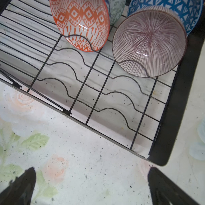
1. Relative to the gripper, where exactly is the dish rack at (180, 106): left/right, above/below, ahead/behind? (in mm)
right 138 mm, up 11 mm and forward 96 mm
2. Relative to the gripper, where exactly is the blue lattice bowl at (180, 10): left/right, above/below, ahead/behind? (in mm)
right 172 mm, up 145 mm and forward 211 mm
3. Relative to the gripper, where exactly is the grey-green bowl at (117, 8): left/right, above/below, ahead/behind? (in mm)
right 51 mm, up 148 mm and forward 214 mm
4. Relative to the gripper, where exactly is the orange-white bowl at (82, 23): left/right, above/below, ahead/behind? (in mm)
left 18 mm, up 130 mm and forward 237 mm
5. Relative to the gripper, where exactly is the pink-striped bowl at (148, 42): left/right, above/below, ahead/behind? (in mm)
right 113 mm, up 95 mm and forward 193 mm
